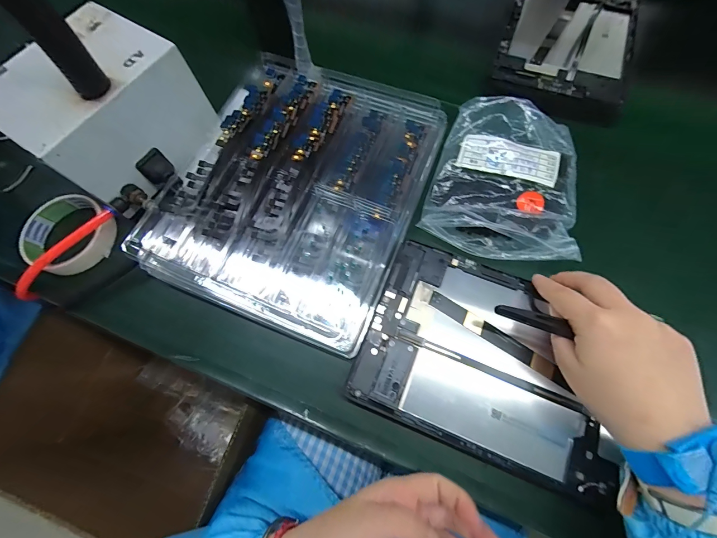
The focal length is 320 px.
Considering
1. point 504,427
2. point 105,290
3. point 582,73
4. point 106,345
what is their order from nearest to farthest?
1. point 504,427
2. point 105,290
3. point 582,73
4. point 106,345

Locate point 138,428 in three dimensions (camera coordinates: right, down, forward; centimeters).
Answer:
(-52.1, 37.8, 74.6)

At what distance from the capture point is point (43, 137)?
0.26 metres

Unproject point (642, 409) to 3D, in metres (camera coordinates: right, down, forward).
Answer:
(0.165, 0.082, 0.184)

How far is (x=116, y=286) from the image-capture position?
1.045 feet

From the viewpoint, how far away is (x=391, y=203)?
0.31m

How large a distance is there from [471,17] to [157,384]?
1.21 meters

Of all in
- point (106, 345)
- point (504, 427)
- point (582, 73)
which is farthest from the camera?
point (106, 345)

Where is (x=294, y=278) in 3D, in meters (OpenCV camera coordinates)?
(-0.060, 0.009, 0.294)

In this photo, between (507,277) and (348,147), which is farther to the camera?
(348,147)

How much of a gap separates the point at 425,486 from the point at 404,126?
327 millimetres

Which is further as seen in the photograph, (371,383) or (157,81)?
(157,81)

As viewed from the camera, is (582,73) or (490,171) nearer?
(490,171)

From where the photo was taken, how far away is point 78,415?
2.122 ft

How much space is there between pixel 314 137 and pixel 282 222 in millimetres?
100

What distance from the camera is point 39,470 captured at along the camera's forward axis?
0.62m

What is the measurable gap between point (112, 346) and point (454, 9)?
3.603 ft

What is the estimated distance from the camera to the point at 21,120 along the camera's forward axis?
267 millimetres

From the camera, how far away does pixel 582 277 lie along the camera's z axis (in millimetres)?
241

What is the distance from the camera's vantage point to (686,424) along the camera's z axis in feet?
0.59

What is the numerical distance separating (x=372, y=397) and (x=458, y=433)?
0.07 meters

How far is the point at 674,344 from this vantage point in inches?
7.83

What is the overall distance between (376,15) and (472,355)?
928 millimetres
